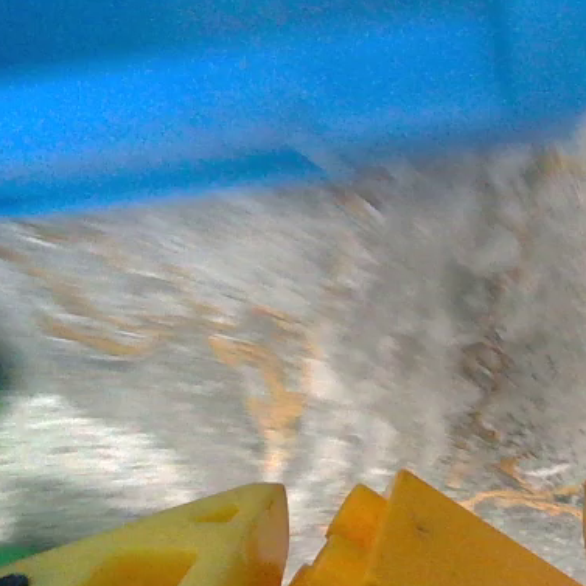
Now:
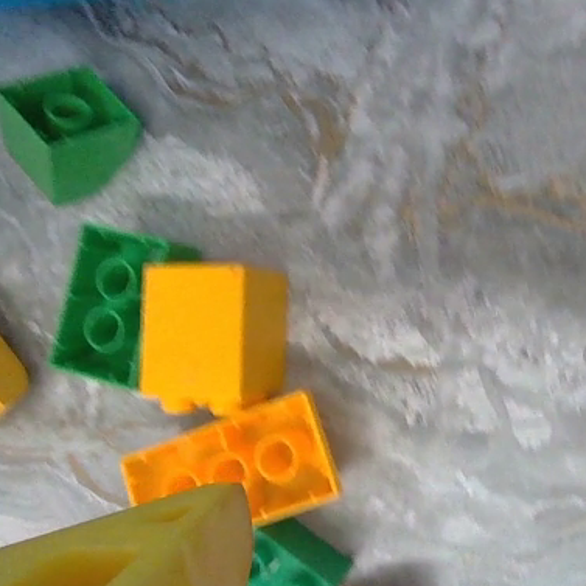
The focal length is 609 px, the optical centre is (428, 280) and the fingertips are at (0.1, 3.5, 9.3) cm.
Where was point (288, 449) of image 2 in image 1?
out of view
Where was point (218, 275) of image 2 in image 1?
out of view
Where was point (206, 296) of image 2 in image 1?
out of view
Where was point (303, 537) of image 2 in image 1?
out of view
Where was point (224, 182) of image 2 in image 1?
[134, 463]
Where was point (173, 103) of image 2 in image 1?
[45, 347]
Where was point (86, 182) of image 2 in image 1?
out of view
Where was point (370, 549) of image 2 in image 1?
out of view
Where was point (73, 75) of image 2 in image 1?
out of view
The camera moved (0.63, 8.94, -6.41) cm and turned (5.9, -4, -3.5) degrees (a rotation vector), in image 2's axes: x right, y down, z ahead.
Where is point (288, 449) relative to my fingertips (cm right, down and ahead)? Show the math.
Same point in image 1: out of view, so can't triangulate
Estimated depth: about 18.2 cm
Right of the camera = (x - centre x) * depth / focal length = (288 - 428) * 18.2 / 609 = -4.2 cm
Down from the camera = (y - centre y) * depth / focal length = (449 - 280) * 18.2 / 609 = 5.1 cm
From the fingertips = (right, down, depth) - fingertips = (-4.2, 5.1, 18.2) - (0.1, 3.5, 9.3) = (-4.3, 1.6, 8.9) cm
Between the fingers? no
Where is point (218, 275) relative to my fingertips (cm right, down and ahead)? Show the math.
Same point in image 1: out of view, so can't triangulate
Estimated depth: about 17.4 cm
Right of the camera = (x - centre x) * depth / focal length = (218 - 428) * 17.4 / 609 = -6.0 cm
Down from the camera = (y - centre y) * depth / focal length = (275 - 280) * 17.4 / 609 = -0.1 cm
From the fingertips = (right, down, depth) - fingertips = (-6.0, -0.1, 17.4) - (0.1, 3.5, 9.3) = (-6.1, -3.6, 8.1) cm
Between the fingers? no
